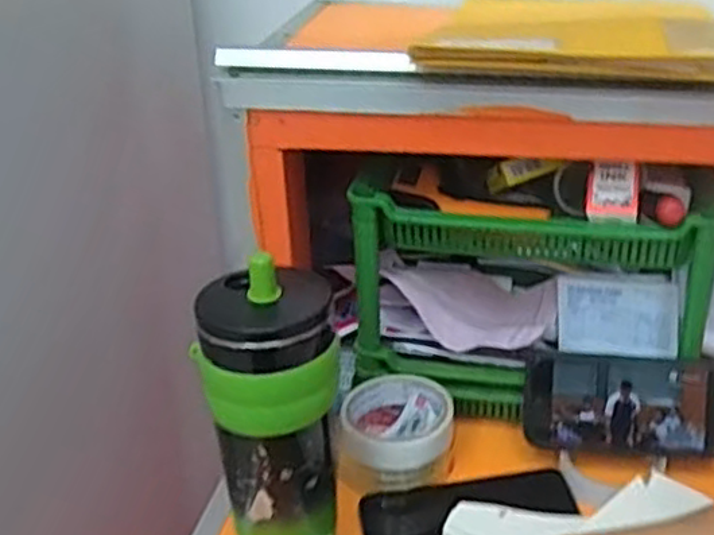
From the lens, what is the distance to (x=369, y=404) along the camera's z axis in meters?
0.716

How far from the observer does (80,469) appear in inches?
35.72

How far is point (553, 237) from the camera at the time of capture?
2.107 ft

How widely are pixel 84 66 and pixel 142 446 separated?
428mm

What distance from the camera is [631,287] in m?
0.705

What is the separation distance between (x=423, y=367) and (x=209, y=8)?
0.456 metres

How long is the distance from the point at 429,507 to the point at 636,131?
1.148ft

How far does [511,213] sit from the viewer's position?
0.664 metres

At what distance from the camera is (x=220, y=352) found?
0.527 meters

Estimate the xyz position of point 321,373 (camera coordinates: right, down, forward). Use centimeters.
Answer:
(-2.0, 6.7, 54.0)

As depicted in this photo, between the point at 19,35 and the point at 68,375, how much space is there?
0.317 m

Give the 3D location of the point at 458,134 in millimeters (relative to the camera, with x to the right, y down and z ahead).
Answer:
(76, -99, 610)

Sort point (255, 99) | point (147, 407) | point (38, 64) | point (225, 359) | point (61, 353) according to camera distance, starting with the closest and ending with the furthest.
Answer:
point (225, 359) → point (255, 99) → point (38, 64) → point (61, 353) → point (147, 407)

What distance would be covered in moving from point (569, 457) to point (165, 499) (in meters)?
0.542

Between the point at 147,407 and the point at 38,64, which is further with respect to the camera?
the point at 147,407

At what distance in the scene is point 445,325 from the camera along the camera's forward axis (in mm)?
714

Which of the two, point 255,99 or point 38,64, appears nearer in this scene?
point 255,99

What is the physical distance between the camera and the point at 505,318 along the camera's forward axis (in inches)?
29.18

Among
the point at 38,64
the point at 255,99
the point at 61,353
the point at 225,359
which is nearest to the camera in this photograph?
the point at 225,359

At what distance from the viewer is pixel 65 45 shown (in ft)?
2.511

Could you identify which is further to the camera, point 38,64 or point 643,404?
point 38,64

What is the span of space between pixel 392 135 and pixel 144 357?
0.451 m

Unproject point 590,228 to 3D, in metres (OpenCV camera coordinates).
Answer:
(0.180, -0.030, 0.623)
